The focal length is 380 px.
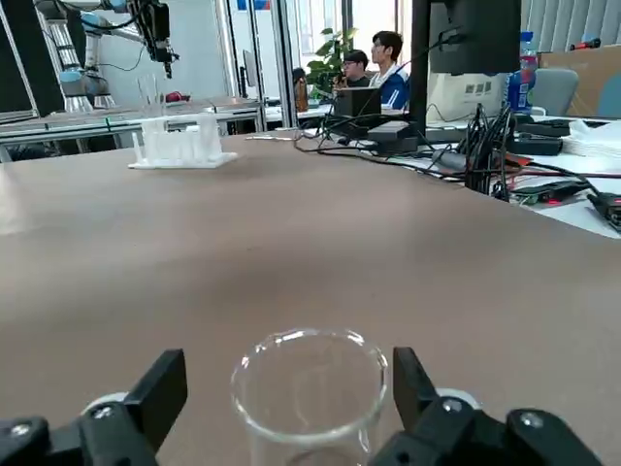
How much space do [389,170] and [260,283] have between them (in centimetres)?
39.8

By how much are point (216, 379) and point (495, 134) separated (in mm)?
473

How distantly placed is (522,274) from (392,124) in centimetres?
60.3

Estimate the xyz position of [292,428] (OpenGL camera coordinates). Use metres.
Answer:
(-0.008, -0.083, -0.160)

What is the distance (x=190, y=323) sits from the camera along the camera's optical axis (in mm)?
243

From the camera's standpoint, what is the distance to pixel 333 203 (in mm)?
465

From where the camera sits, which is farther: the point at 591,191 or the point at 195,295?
the point at 591,191

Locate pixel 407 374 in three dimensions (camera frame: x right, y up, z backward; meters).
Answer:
(0.032, -0.047, -0.125)

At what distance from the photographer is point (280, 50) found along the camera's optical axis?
1.180 metres

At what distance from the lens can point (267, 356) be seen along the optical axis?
7.98 inches

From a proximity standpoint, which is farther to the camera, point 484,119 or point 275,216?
point 484,119

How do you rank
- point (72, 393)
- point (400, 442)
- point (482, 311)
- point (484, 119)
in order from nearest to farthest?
point (400, 442)
point (72, 393)
point (482, 311)
point (484, 119)

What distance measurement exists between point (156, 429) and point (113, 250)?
0.301 m

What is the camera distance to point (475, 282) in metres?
0.264

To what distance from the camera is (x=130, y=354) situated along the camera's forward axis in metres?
0.217

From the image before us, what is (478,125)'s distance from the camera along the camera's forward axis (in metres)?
0.526

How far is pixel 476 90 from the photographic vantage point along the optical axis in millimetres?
1140
